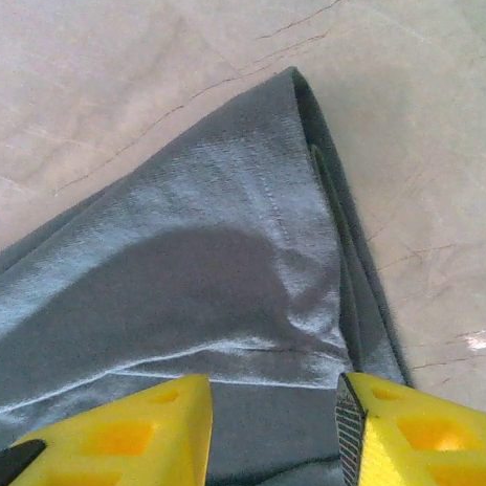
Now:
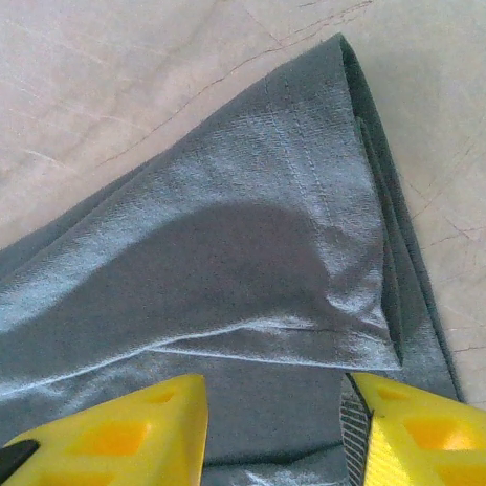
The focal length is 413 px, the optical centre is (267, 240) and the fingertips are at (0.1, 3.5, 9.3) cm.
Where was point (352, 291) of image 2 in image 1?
[312, 312]
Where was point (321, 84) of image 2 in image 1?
[274, 114]
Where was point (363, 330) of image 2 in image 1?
[323, 350]
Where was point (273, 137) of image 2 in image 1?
[230, 164]
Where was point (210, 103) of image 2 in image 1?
[170, 129]
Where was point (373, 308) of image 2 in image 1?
[332, 328]
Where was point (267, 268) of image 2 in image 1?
[229, 290]
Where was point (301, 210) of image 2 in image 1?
[260, 233]
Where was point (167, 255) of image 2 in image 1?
[129, 278]
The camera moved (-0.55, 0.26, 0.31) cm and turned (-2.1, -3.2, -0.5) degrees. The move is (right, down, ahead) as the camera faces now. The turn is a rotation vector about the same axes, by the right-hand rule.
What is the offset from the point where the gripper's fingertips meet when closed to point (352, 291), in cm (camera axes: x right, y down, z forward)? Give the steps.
In image 1: (312, 312)
Lens distortion: small
With the camera's turn undone = (312, 312) rotated by (2.1, 3.2, 0.5) degrees = (335, 297)
Shift in x = 335 - 352 = -17 px
Pixels from centre = 335 - 267 = 68 px
Depth = (focal length * move right - pixels from centre * move ahead) / shift = (413 * (-0.55) - 68 * 0.31) / (-17) = (-227.15 - 21.08) / (-17) = -248.23 / (-17) = 14.6 cm
Right of the camera = (x - centre x) * depth / focal length = (352 - 267) * 14.6 / 413 = 3.0 cm
Down from the camera = (y - centre y) * depth / focal length = (291 - 240) * 14.6 / 413 = 1.8 cm
From the fingertips = (right, down, depth) - fingertips = (3.0, 1.8, 14.6) - (0.1, 3.5, 9.3) = (2.9, -1.7, 5.3) cm
Would the fingertips close on that exact spot? no
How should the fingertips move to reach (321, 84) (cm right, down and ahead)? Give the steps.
In image 1: (274, 114)
Lens distortion: small
With the camera's turn undone = (274, 114) rotated by (2.1, 3.2, 0.5) degrees = (299, 97)
Shift in x = 299 - 321 = -22 px
Pixels from centre = 299 - 267 = 32 px
Depth = (focal length * move right - pixels from centre * move ahead) / shift = (413 * (-0.55) - 32 * 0.31) / (-22) = (-227.15 - 9.92) / (-22) = -237.07 / (-22) = 10.8 cm
Right of the camera = (x - centre x) * depth / focal length = (321 - 267) * 10.8 / 413 = 1.4 cm
Down from the camera = (y - centre y) * depth / focal length = (84 - 240) * 10.8 / 413 = -4.1 cm
From the fingertips = (right, down, depth) - fingertips = (1.4, -4.1, 10.8) - (0.1, 3.5, 9.3) = (1.3, -7.6, 1.5) cm
Would the fingertips close on that exact spot? no
